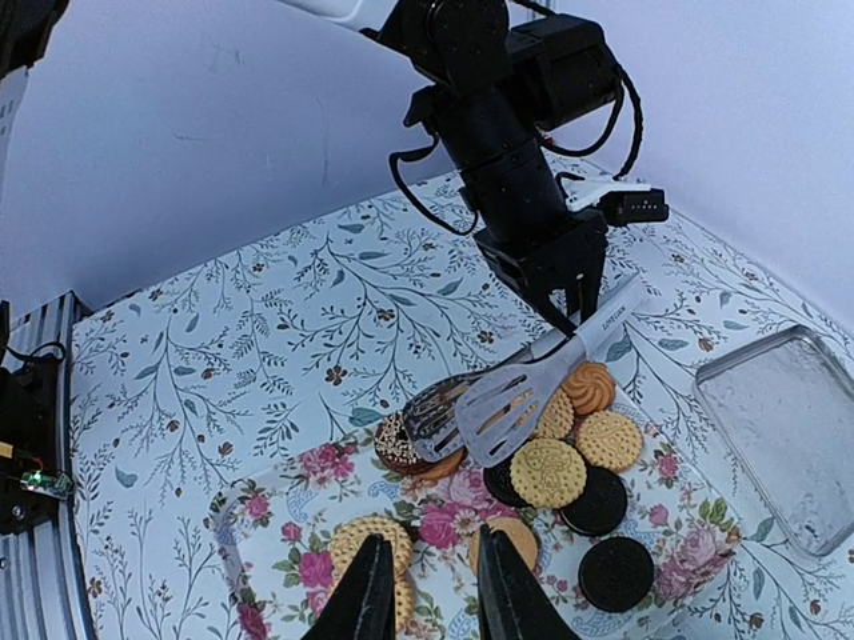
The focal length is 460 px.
**Hand placement for shoving the golden cookie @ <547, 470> away from the gripper: left or right side of it, from the camera's view?**
Left

**Which side of the floral tray @ <274, 523> would you tap to send it toward the middle of the picture, right or left?**
Left

**Is the golden cookie inside a full-height crop that spans from the image's left edge to the gripper?**
No

